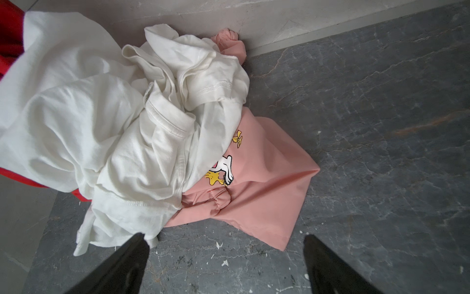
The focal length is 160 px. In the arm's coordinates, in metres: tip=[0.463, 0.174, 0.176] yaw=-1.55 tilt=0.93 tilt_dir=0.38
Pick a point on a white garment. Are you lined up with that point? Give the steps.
White garment: at (105, 139)
Going straight down, the gripper lands at: (271, 227)
Error right in the picture ~ -0.171 m
Error up in the picture ~ 0.099 m
Picture right, in the arm's axes = (cos(yaw), sin(yaw)) = (cos(-1.55), sin(-1.55)) = (0.021, -1.000)
Picture up, in the arm's axes = (-sin(yaw), cos(yaw)) = (1.000, 0.021)
Move = error right * picture right + error up * picture up = -0.171 * (0.021, -1.000) + 0.099 * (1.000, 0.021) = (0.095, 0.173) m
New position = tip + move = (0.463, 0.174) + (0.095, 0.173) = (0.558, 0.347) m
Distance to move = sqrt(0.095**2 + 0.173**2) = 0.197 m
Lined up (within 0.02 m)? 0.197 >= 0.02, so no
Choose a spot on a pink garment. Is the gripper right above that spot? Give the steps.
Pink garment: at (230, 46)
Going straight down, the gripper lands at: (271, 227)
Error right in the picture ~ -0.036 m
Error up in the picture ~ 0.290 m
Picture right, in the arm's axes = (cos(yaw), sin(yaw)) = (cos(-1.55), sin(-1.55)) = (0.021, -1.000)
Picture up, in the arm's axes = (-sin(yaw), cos(yaw)) = (1.000, 0.021)
Move = error right * picture right + error up * picture up = -0.036 * (0.021, -1.000) + 0.290 * (1.000, 0.021) = (0.289, 0.042) m
New position = tip + move = (0.463, 0.174) + (0.289, 0.042) = (0.752, 0.216) m
Distance to move = sqrt(0.289**2 + 0.042**2) = 0.292 m
Lined up (within 0.02 m)? 0.292 >= 0.02, so no
